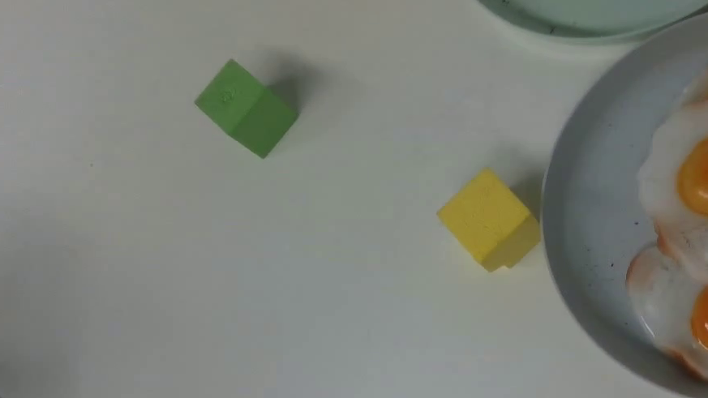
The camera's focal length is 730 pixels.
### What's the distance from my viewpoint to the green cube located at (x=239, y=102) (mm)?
Approximately 413 millimeters.

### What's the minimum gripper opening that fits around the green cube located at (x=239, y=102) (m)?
That'd be about 0.034 meters.

